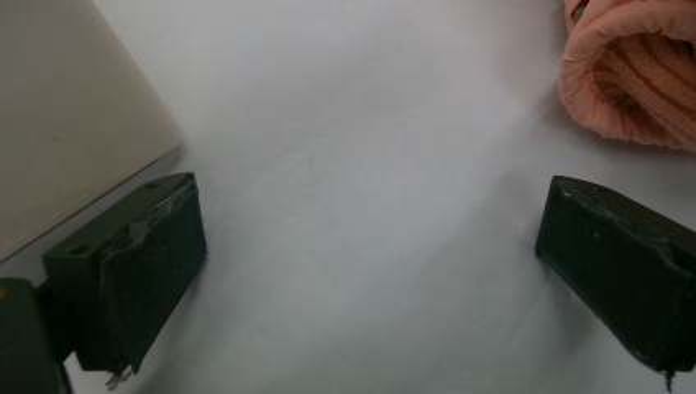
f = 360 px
How far back from the lens is point [317, 27]?
A) 13.1cm
B) 6.5cm
A
Which lies at the greater depth: point [662, 23] or point [626, 247]?
A) point [626, 247]
B) point [662, 23]
B
Depth estimate for point [224, 307], please.
A) 8.9cm
B) 4.4cm
A
distance from camera to point [486, 158]?
A) 3.8cm
B) 11.1cm
C) 19.1cm
D) 6.5cm
B
Point [163, 45]: how much farther than point [627, 297]?
A) 35.5cm
B) 19.3cm
C) 5.7cm
D) 10.5cm
C
